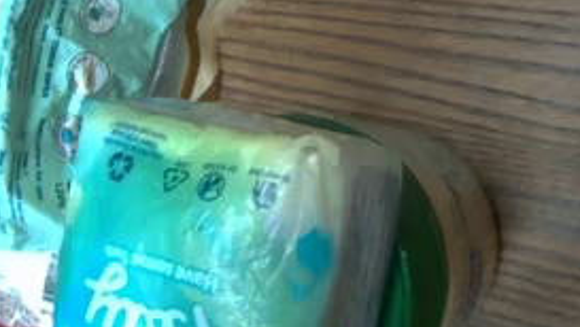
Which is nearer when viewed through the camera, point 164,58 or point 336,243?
point 336,243

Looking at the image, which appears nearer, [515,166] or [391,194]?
[391,194]

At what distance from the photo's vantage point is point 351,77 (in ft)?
0.692

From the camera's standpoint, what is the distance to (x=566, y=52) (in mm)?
183

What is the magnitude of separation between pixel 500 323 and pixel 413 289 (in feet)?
0.276

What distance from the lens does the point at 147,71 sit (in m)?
0.212

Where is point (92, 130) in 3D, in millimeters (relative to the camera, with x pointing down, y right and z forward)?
(-5, -32, 113)

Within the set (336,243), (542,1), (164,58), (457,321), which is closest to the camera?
(336,243)

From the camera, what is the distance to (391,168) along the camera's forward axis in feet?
0.375

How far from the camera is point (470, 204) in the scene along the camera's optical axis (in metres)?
0.168

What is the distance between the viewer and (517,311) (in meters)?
0.189

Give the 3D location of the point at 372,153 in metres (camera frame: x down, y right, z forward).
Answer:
(-0.001, 0.013, 0.109)

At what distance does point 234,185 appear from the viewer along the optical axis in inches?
3.90

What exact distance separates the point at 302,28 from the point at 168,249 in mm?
131

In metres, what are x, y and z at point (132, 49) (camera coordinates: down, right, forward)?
(-0.034, -0.047, 0.207)

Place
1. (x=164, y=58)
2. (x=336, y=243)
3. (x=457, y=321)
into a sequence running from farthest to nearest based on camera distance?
(x=164, y=58), (x=457, y=321), (x=336, y=243)

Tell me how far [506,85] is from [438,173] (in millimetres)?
48

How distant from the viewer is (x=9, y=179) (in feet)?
0.614

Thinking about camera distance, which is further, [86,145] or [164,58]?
[164,58]

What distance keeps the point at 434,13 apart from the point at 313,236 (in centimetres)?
12.2

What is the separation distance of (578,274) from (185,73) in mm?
132

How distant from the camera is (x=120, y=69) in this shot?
0.670 ft

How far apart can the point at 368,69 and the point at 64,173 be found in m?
0.094
